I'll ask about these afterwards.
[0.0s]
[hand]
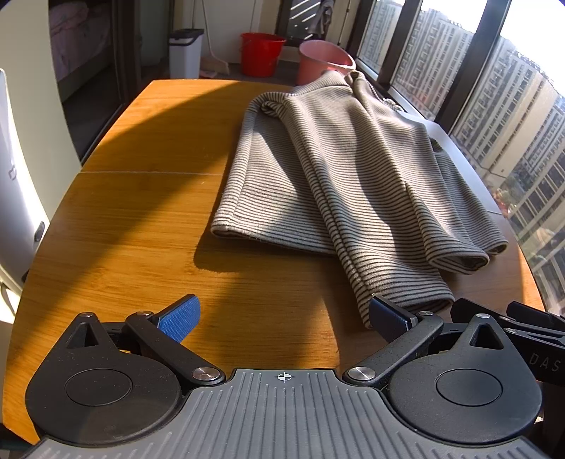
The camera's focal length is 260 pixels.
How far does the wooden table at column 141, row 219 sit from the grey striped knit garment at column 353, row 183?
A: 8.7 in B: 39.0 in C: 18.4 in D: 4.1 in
A: 8.7 in
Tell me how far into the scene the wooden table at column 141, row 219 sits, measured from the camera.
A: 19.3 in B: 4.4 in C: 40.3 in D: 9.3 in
D: 9.3 in
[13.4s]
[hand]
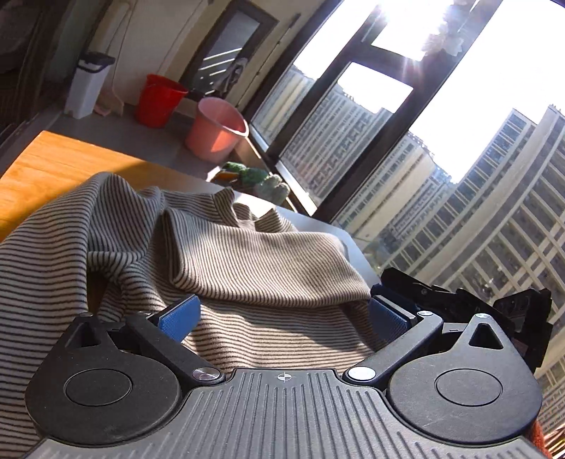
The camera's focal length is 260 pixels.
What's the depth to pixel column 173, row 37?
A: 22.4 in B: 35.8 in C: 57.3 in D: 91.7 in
C: 57.3 in
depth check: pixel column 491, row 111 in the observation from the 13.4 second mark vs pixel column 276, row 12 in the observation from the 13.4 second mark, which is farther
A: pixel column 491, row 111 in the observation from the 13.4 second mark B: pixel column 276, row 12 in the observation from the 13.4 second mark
B: pixel column 276, row 12 in the observation from the 13.4 second mark
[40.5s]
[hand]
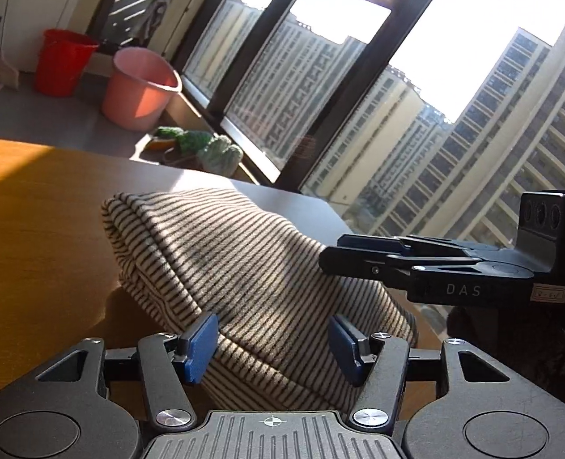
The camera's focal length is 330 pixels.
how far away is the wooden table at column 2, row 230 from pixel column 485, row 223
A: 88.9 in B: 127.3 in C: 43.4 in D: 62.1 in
C: 43.4 in
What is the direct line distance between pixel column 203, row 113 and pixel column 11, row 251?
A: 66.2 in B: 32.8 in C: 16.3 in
A: 66.2 in
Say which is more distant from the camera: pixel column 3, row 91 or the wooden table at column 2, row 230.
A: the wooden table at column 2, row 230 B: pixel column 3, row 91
B: pixel column 3, row 91
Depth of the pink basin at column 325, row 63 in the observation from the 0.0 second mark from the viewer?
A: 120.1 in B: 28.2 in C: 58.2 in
C: 58.2 in
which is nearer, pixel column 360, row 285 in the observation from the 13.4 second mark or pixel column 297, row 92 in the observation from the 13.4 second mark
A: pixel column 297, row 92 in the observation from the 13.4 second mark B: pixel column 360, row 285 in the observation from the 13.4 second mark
B: pixel column 360, row 285 in the observation from the 13.4 second mark
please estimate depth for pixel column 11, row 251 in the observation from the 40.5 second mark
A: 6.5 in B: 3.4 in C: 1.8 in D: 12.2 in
A: 6.5 in
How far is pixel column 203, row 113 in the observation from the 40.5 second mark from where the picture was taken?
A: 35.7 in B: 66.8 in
B: 66.8 in
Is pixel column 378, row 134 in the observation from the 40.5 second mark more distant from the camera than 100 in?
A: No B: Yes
A: No
